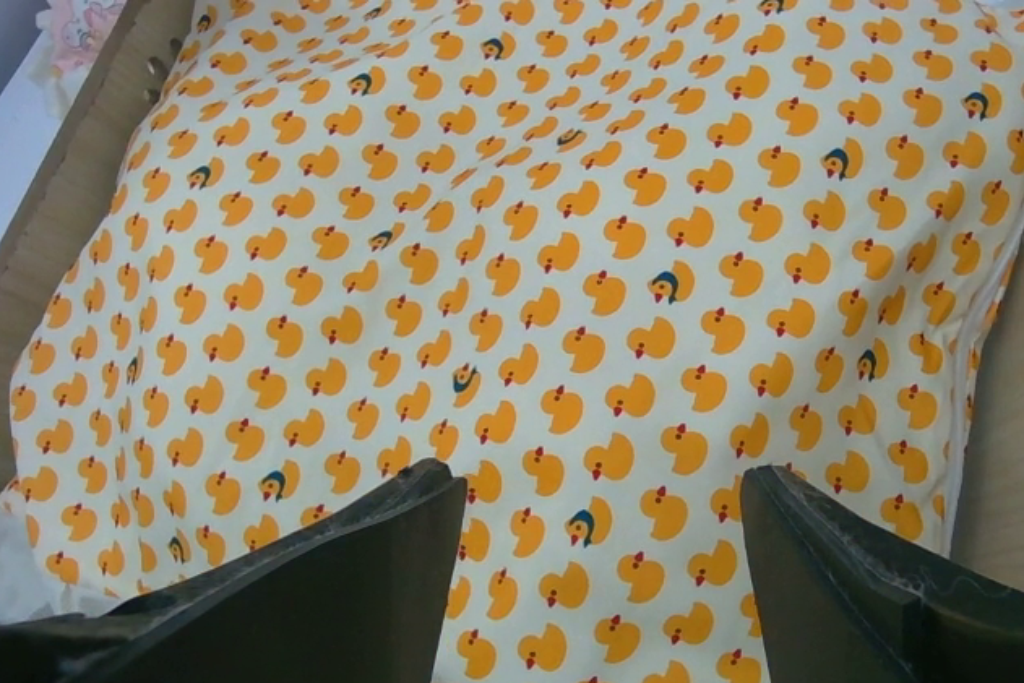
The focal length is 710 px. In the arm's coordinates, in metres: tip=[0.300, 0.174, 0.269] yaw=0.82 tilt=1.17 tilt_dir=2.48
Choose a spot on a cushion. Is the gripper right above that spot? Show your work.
Cushion: at (573, 244)
Spot straight below the gripper: (653, 516)
Gap right in the picture: about -0.027 m
Gap up in the picture: about 0.096 m
Picture right, in the arm's axes = (cos(yaw), sin(yaw)) = (cos(0.82), sin(0.82)) = (0.682, 0.731)
Picture up, in the arm's axes = (-sin(yaw), cos(yaw)) = (-0.731, 0.682)
Move = gap right * picture right + gap up * picture up = -0.027 * (0.682, 0.731) + 0.096 * (-0.731, 0.682) = (-0.089, 0.046) m
Goal = tip + move = (0.300, 0.174) + (-0.089, 0.046) = (0.211, 0.220) m
Distance to move = sqrt((-0.089)^2 + 0.046^2) = 0.100 m
Lined up (within 0.02 m)? 0.100 >= 0.02, so no
